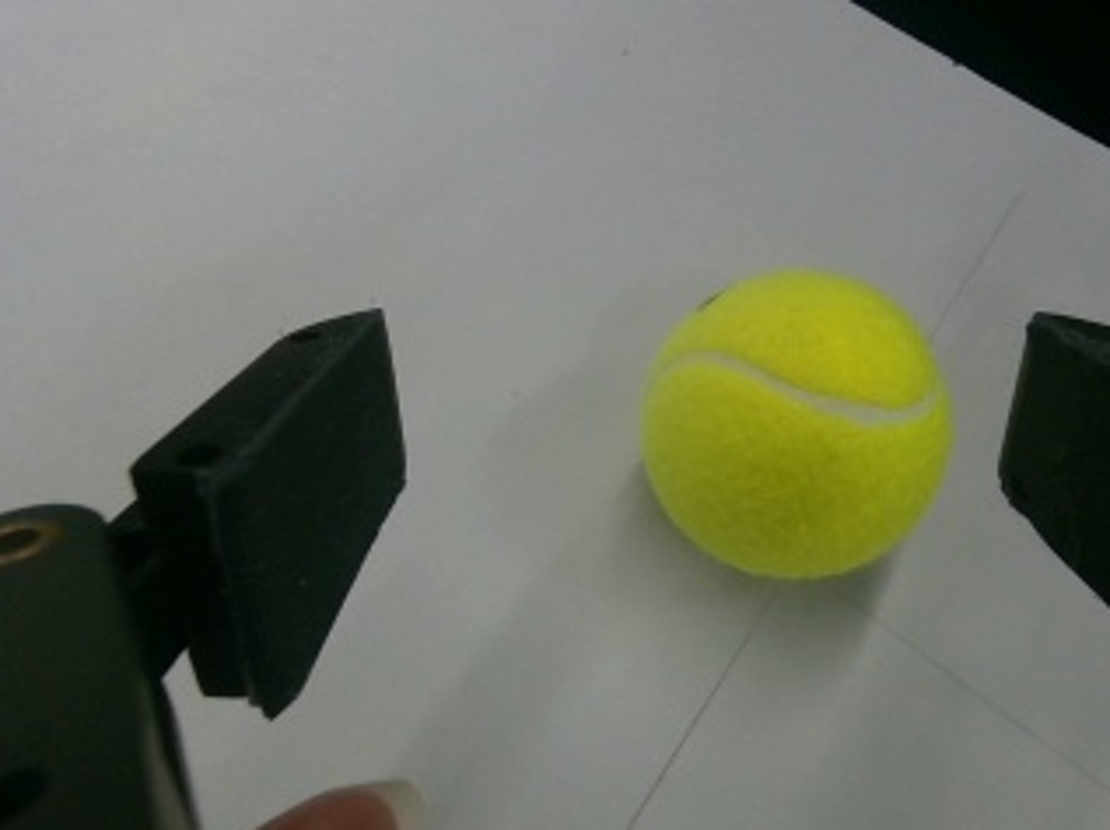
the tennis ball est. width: 6 centimetres
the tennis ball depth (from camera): 14 centimetres
